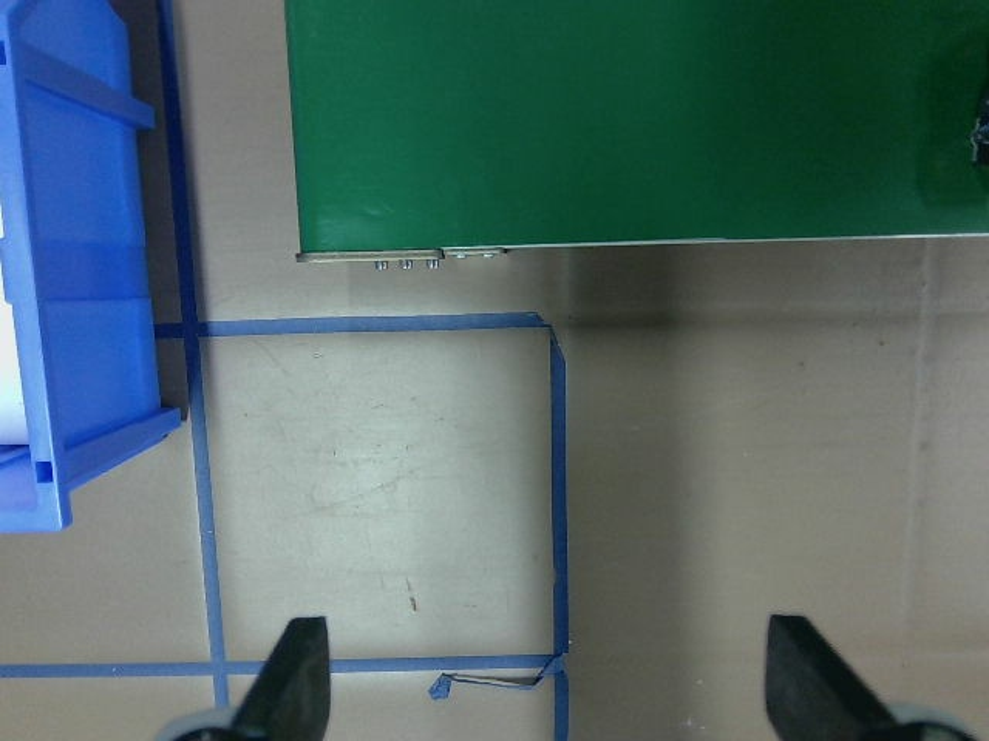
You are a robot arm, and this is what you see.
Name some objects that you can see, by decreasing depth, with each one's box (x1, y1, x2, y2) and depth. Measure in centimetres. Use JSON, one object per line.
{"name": "green board", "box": [286, 0, 989, 253], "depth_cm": 38.0}
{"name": "blue plastic bin", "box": [0, 0, 179, 533], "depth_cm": 37.5}

